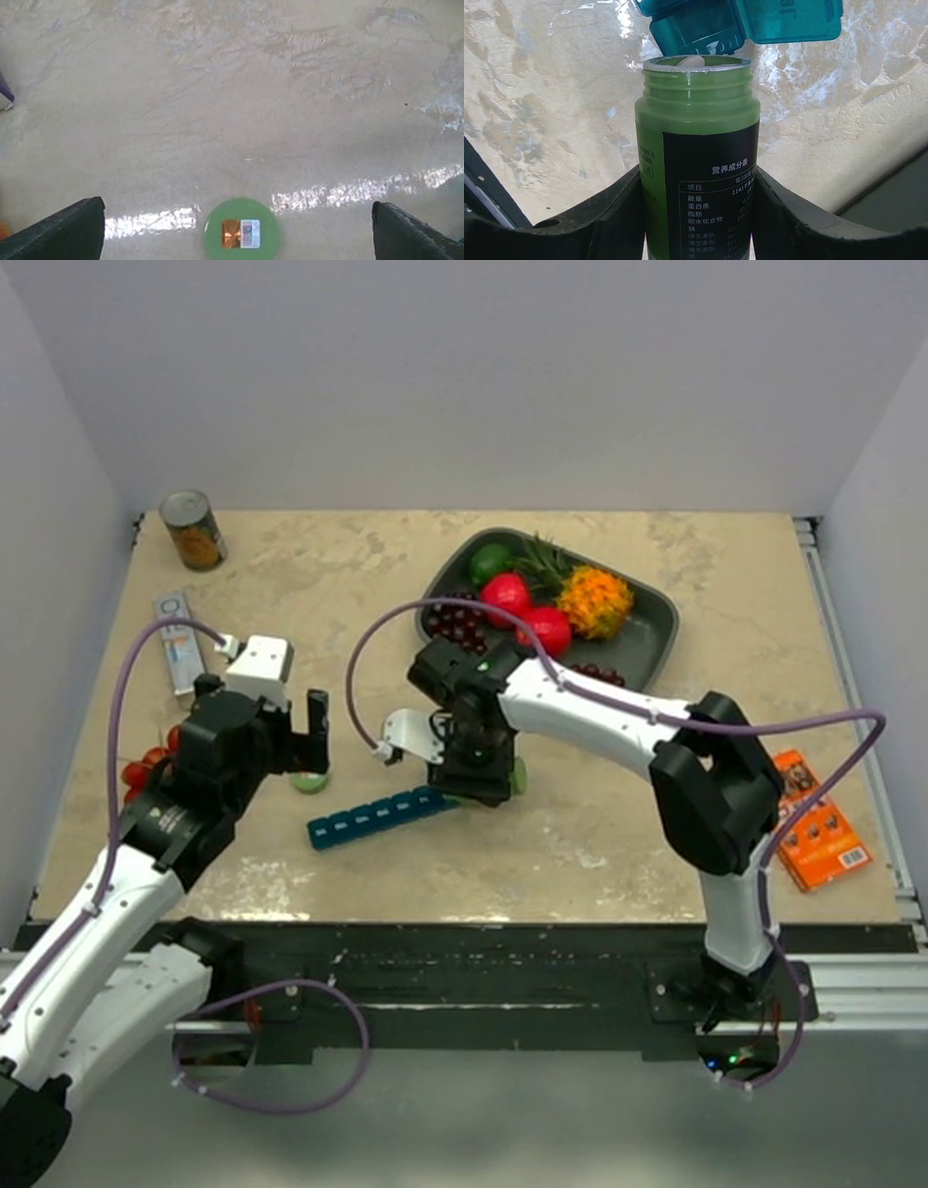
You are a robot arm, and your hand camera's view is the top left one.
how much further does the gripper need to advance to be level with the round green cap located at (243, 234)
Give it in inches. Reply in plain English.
2.7 in more.
